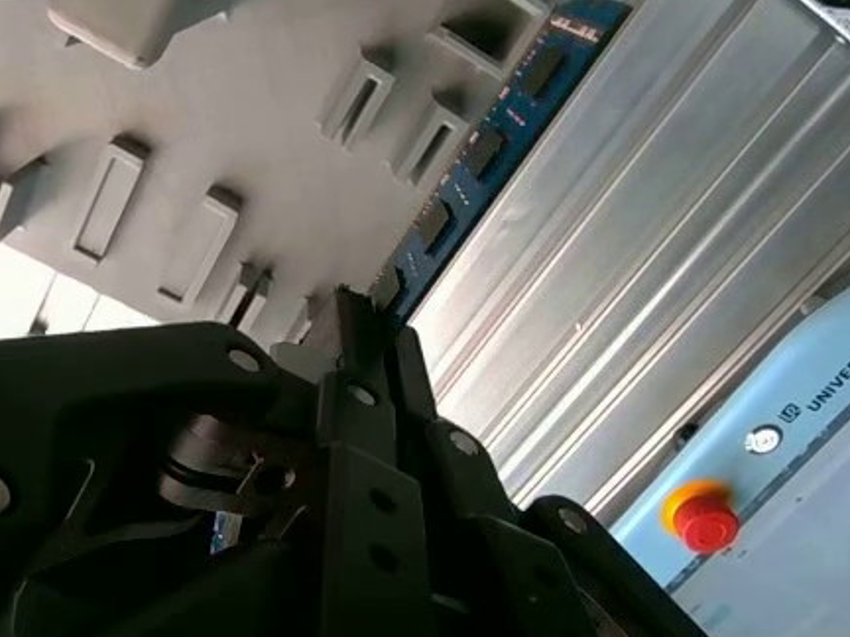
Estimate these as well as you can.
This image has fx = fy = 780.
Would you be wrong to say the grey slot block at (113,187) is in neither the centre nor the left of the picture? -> yes
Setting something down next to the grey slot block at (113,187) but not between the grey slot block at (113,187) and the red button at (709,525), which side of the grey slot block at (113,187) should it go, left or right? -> left
